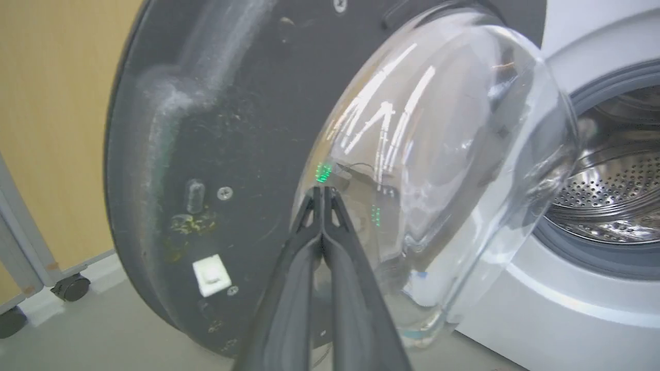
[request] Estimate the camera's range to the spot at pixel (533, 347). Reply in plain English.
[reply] In camera coordinates, the spot at pixel (533, 347) has a depth of 50.2 cm.
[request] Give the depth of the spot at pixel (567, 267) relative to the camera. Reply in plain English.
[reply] Along the camera's viewing axis, the spot at pixel (567, 267) is 43.1 cm out.
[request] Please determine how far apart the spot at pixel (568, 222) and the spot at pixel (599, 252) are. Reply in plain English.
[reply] Between the spot at pixel (568, 222) and the spot at pixel (599, 252), the distance is 7.2 cm.
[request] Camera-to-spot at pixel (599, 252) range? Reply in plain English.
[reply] In this image, the depth of the spot at pixel (599, 252) is roughly 40.8 cm.
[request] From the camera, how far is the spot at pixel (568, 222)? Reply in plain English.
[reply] The estimated depth of the spot at pixel (568, 222) from the camera is 42.3 cm.
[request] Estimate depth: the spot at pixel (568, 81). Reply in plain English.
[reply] In camera coordinates, the spot at pixel (568, 81) has a depth of 35.1 cm.
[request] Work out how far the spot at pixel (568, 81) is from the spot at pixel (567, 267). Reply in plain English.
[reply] Measured in 3D, the distance from the spot at pixel (568, 81) to the spot at pixel (567, 267) is 32.2 cm.
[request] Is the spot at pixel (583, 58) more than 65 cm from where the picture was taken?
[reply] No.
